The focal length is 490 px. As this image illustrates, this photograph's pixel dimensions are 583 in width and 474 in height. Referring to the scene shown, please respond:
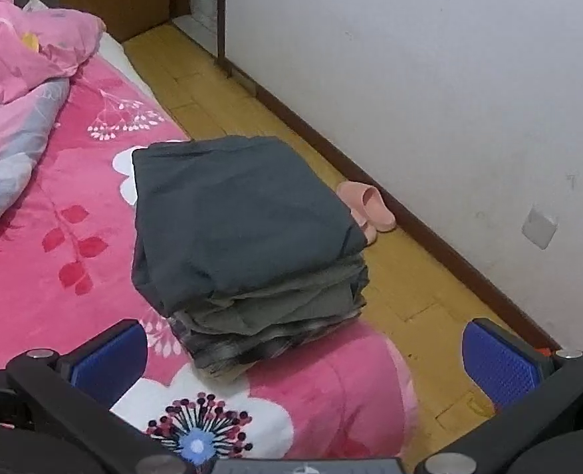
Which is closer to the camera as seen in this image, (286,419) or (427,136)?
(286,419)

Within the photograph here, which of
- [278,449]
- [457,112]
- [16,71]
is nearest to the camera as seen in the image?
[278,449]

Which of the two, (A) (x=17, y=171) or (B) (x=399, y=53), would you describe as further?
(B) (x=399, y=53)

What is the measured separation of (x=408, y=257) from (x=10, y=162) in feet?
3.814

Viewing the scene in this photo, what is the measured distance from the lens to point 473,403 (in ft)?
3.771

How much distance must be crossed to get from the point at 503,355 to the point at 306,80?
6.080 ft

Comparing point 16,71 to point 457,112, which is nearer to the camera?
point 16,71

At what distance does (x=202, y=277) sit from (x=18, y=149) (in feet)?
2.121

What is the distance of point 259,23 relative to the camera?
2012 mm

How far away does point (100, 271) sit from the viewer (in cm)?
74.0

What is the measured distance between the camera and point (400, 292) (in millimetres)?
1423

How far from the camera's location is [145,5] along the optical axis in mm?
2741

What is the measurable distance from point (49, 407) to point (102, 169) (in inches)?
36.49

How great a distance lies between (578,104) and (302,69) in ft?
3.775

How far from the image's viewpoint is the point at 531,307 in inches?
49.71

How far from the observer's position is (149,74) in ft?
7.871

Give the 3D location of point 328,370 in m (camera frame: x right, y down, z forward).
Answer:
(0.047, 0.176, 0.631)

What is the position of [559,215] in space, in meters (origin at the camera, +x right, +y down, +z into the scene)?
(0.659, -0.044, 1.089)

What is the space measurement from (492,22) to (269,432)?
103.0cm

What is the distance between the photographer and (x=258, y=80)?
220.1 cm

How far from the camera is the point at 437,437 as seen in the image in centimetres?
108.1

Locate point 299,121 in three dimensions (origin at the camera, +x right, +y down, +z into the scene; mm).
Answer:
(32, -474, 2004)

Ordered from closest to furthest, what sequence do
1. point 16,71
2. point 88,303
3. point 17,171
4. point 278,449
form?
point 278,449, point 88,303, point 17,171, point 16,71
